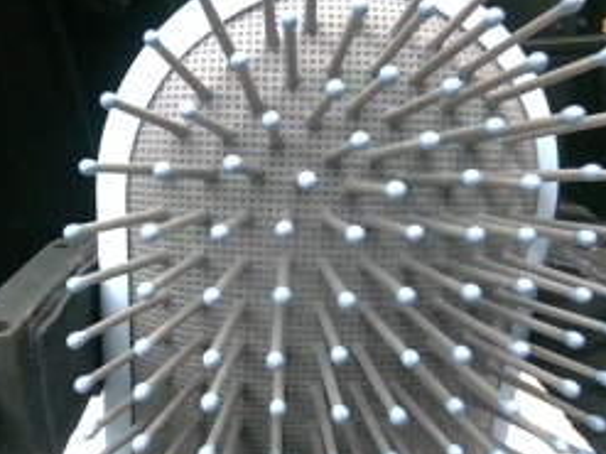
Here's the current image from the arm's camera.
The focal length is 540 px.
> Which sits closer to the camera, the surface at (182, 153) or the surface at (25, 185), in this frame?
The surface at (182, 153)
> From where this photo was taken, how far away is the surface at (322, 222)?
8.8 centimetres
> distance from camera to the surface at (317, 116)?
8.6 centimetres
